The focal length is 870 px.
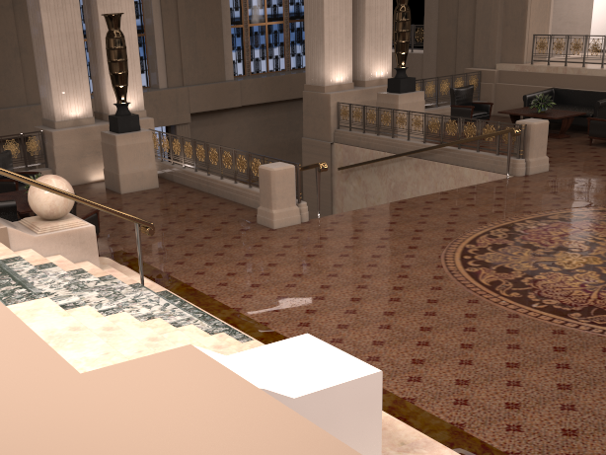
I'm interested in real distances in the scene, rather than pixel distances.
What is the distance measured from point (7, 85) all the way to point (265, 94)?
7.28 meters

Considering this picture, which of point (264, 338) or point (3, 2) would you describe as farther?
point (3, 2)

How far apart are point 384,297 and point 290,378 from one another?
13.0 ft

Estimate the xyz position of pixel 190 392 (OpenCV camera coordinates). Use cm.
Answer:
(-63, 93, 484)

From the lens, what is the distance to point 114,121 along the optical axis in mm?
14688

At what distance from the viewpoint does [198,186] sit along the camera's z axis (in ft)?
48.3

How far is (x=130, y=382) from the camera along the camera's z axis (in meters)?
5.00

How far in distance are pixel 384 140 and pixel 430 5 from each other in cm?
688

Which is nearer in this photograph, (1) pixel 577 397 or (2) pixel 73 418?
(2) pixel 73 418

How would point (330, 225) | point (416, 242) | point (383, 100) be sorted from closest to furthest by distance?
point (416, 242)
point (330, 225)
point (383, 100)

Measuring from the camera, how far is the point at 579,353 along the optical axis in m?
7.64

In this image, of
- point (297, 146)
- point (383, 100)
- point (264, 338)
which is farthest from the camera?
point (297, 146)

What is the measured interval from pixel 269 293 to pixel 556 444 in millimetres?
4053

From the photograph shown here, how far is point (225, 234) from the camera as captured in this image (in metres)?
11.9

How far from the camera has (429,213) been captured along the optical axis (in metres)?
12.6

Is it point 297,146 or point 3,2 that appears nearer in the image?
point 3,2

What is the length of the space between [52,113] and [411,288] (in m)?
8.66

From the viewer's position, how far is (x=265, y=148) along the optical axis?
26.4 m

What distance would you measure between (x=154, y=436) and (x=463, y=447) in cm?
263

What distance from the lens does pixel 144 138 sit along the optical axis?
48.5ft

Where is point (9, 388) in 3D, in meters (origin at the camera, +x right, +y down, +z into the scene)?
(-1.74, 0.94, 4.96)

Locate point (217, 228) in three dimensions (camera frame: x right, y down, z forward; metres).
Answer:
(-1.19, 0.02, 12.23)

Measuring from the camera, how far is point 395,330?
8304 mm
